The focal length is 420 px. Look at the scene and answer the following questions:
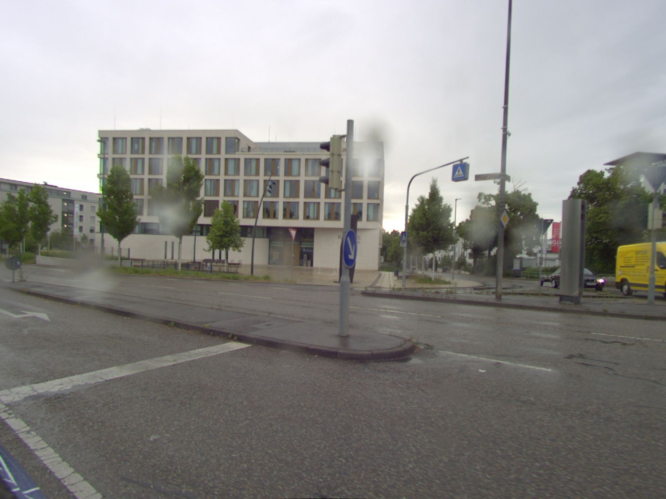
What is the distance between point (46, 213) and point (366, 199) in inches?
1577

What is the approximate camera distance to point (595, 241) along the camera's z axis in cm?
4128

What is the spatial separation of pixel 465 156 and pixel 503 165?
748 centimetres

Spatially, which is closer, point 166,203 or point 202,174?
point 166,203

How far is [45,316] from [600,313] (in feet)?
43.0

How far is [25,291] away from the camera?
1462 cm

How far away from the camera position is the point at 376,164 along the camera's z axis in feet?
204

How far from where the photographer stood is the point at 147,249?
220 ft

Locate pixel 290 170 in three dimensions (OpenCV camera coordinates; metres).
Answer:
(-6.56, -11.97, 64.35)

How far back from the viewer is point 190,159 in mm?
27963

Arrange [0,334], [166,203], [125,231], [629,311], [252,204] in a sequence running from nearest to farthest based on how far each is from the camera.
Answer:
[0,334]
[629,311]
[166,203]
[125,231]
[252,204]

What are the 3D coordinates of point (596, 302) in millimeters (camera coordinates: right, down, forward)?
(7352, 1427, 11723)

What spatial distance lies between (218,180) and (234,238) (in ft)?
83.1

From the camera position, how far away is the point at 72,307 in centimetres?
1085

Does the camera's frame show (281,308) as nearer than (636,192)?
Yes

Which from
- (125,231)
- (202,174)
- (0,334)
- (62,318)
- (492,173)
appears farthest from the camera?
(125,231)

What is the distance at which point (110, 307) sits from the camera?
1007cm

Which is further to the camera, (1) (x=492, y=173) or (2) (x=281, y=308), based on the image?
(1) (x=492, y=173)

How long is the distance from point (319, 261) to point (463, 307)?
2147 inches

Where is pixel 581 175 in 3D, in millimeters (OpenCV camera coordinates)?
(24878, -7183, 41994)

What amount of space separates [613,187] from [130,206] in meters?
43.0

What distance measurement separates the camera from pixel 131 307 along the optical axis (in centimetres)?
979

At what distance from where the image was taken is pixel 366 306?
11.3 m
